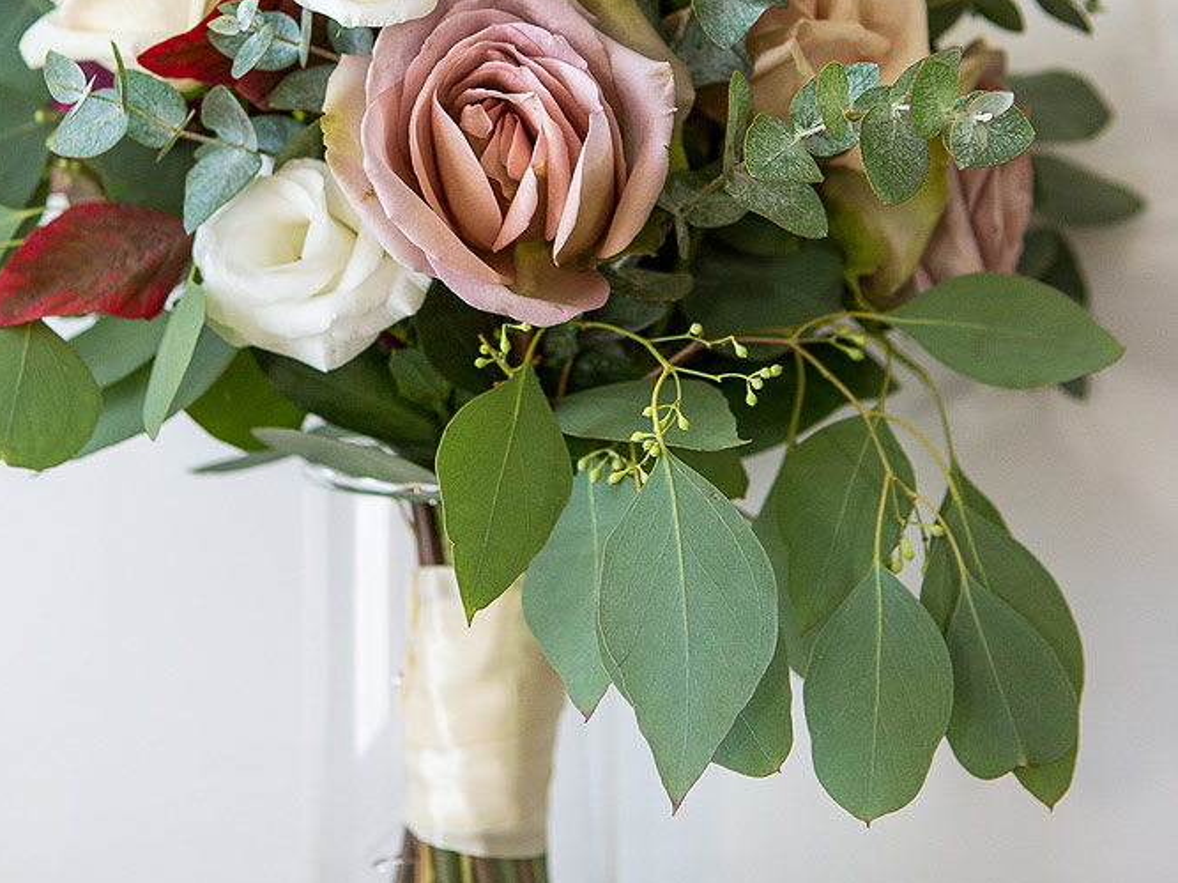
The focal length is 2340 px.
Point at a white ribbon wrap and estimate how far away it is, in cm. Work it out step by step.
Location: (476, 724)
Edges: (446, 565), (492, 855)
Span in the image = sqrt((492 - 446)**2 + (855 - 565)**2) = 294 px
Physical span ~ 7.8 cm
Distance = focal length * physical span / span in the image = 2340 * 7.8 / 294 = 62.1 cm
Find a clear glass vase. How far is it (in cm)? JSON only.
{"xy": [446, 866], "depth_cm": 63.3}
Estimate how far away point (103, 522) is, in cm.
75.1
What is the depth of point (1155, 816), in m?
0.717
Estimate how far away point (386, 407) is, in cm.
60.5
